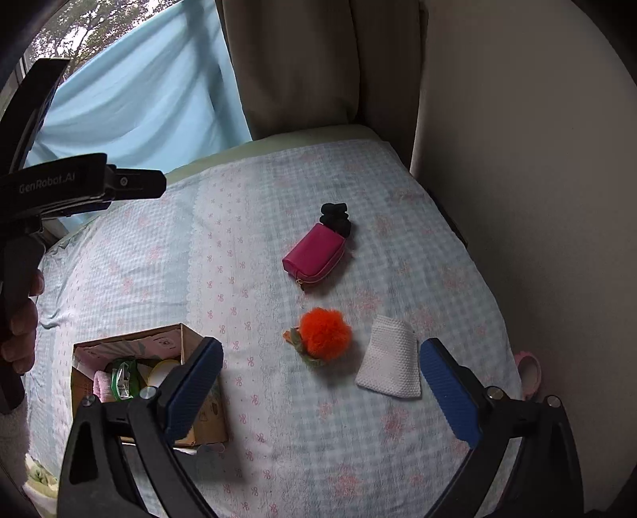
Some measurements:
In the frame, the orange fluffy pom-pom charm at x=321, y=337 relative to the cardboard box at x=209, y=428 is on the right.
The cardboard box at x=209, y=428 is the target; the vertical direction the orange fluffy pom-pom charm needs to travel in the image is down.
